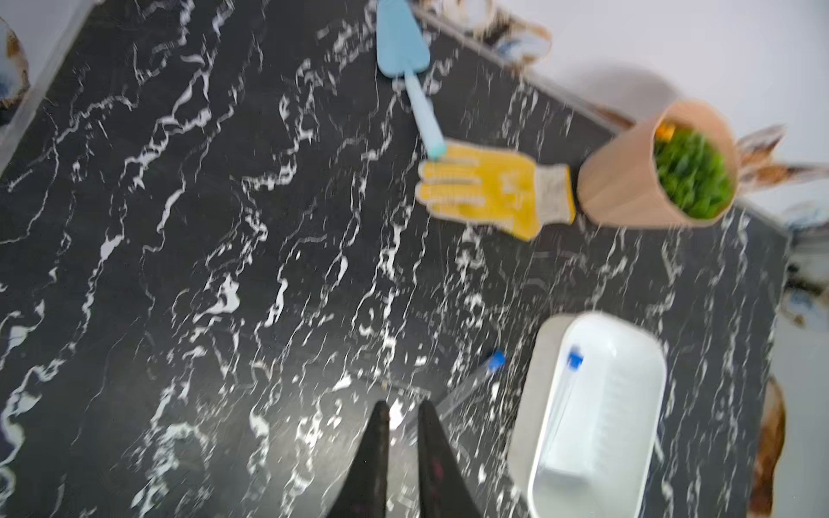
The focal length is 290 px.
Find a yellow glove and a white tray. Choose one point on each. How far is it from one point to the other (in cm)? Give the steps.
Yellow glove: at (485, 188), depth ≈ 38.7 cm
White tray: at (538, 358), depth ≈ 38.3 cm
Difference across the image ≈ 22.3 cm
Depth difference = 38.7 - 38.3 = 0.4 cm
Total distance = √(difference across the image² + depth difference²) = √(22.3² + 0.4²) = 22.3 cm
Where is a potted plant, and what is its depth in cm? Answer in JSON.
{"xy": [650, 171], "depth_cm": 31.4}
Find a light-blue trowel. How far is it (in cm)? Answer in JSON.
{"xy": [402, 44], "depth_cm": 37.0}
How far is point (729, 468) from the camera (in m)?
0.478
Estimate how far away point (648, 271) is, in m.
0.463
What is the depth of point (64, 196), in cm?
29.5
